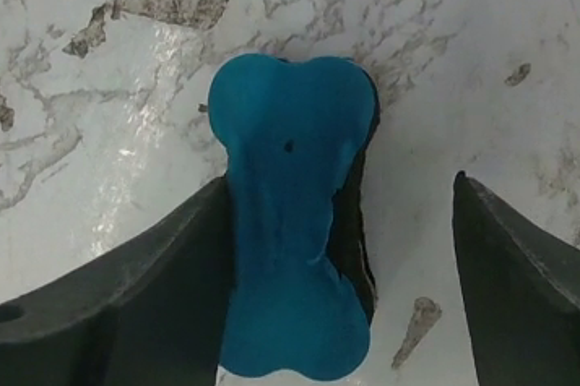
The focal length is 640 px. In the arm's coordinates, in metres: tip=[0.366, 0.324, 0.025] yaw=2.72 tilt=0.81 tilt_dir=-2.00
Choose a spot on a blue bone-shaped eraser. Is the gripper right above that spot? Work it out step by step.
Blue bone-shaped eraser: at (293, 218)
Spot straight below the gripper: (344, 192)
Offset right in the image ≈ -0.010 m
Offset up in the image ≈ -0.004 m
Image right, in the arm's axes = (cos(yaw), sin(yaw)) = (cos(2.72), sin(2.72)) = (-0.912, 0.409)
Image up, in the arm's axes = (-sin(yaw), cos(yaw)) = (-0.409, -0.912)
Move = offset right × image right + offset up × image up = -0.010 × (-0.912, 0.409) + (-0.004) × (-0.409, -0.912) = (0.011, 0.000) m
Target = tip + move = (0.366, 0.324) + (0.011, 0.000) = (0.377, 0.324) m
Length of the move = √(0.011² + 0.000²) = 0.011 m
Lined up (within 0.02 m)? 0.011 < 0.02, so yes
